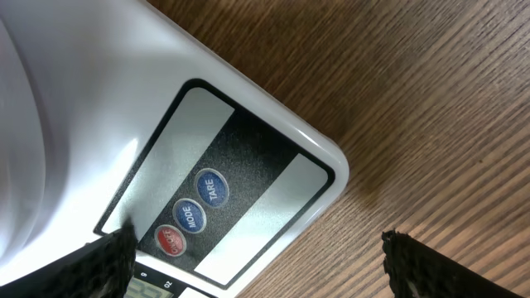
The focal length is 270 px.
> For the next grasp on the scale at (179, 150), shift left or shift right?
left
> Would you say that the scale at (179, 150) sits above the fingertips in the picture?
yes
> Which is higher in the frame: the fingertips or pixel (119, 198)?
pixel (119, 198)
